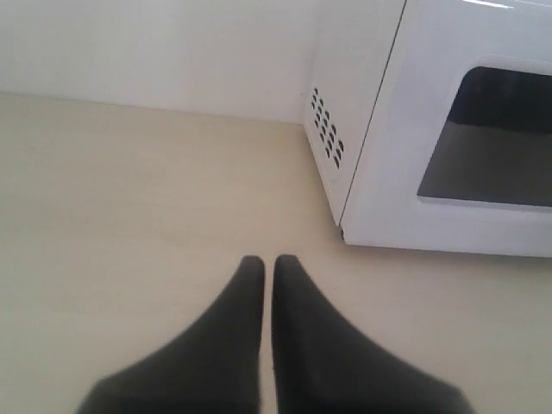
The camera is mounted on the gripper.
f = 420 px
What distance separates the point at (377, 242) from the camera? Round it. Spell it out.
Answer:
Forty centimetres
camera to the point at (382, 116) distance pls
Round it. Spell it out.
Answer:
Thirty-two centimetres
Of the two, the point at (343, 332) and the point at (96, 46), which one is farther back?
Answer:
The point at (96, 46)
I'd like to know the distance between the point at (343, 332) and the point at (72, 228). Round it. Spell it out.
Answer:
Thirty-nine centimetres
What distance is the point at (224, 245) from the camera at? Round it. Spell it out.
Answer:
Forty centimetres
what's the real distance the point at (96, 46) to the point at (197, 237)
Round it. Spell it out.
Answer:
Thirty-two centimetres
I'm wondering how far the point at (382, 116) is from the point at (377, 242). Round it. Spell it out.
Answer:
Thirteen centimetres
